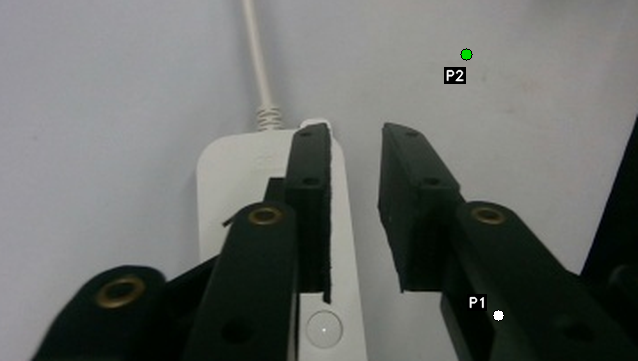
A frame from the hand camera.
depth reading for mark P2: 21.8 centimeters.
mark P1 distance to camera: 5.7 centimeters.
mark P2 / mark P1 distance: 19.5 centimeters.
